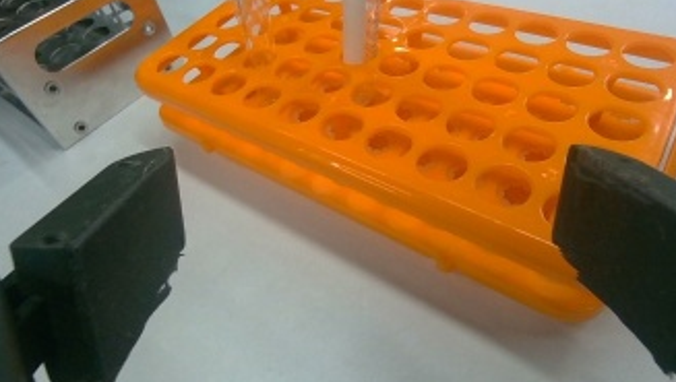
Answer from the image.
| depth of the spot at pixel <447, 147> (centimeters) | 16.5 |
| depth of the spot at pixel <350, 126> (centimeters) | 18.8 |
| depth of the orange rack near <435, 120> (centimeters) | 17.4 |
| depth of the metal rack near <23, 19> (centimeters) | 24.0 |
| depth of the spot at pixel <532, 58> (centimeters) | 19.0 |
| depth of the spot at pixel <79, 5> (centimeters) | 25.2 |
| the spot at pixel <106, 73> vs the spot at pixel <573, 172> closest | spot at pixel <573, 172> |
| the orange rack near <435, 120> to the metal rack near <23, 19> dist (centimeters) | 23.0 |
